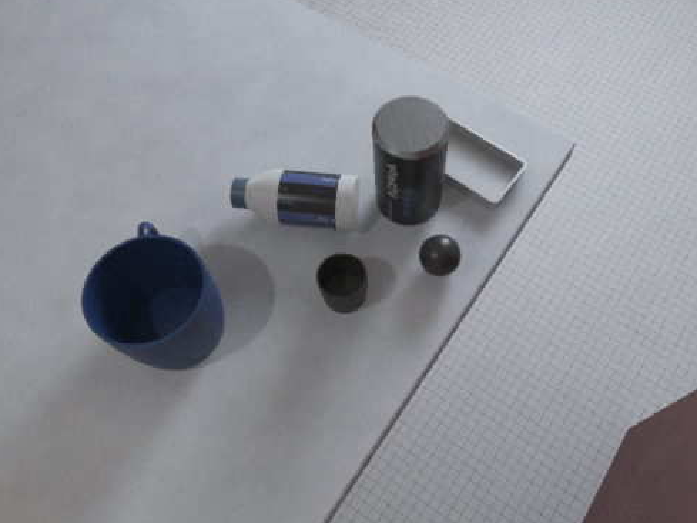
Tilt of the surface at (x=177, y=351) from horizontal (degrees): 88°
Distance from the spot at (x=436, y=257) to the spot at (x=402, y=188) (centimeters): 7 cm
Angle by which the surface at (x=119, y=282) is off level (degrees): 87°
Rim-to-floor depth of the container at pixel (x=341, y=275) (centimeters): 4 cm
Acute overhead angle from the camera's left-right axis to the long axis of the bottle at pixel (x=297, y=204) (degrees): 8°
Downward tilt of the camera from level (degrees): 64°
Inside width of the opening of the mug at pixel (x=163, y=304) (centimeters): 9 cm
